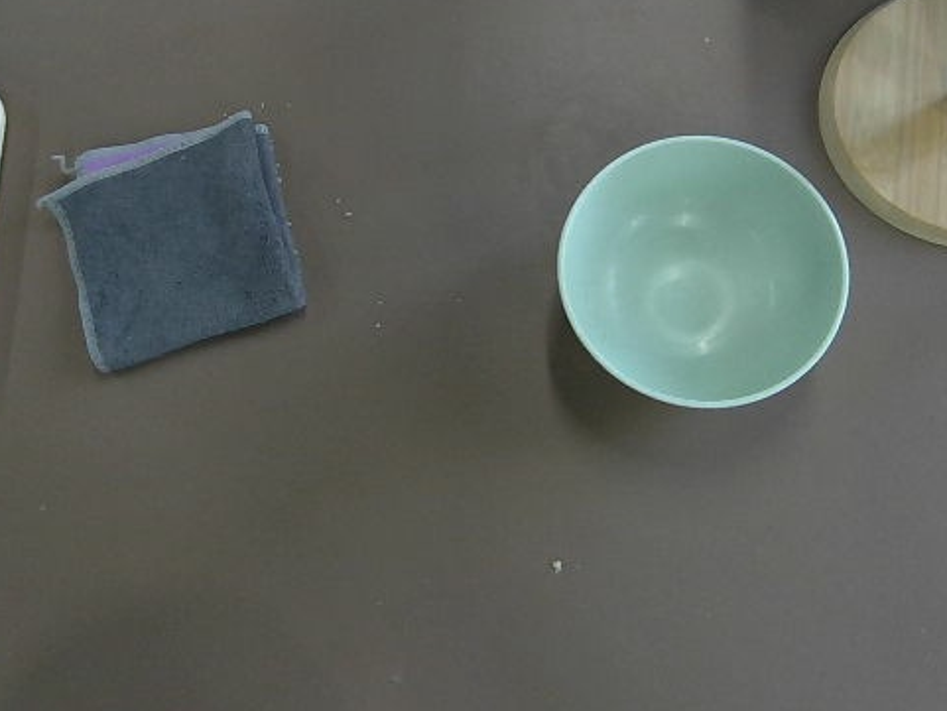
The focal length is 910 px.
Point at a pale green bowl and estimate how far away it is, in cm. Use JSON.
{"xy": [705, 278], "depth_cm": 47.5}
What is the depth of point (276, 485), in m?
0.48
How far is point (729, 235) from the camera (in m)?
0.47
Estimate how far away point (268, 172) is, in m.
0.52
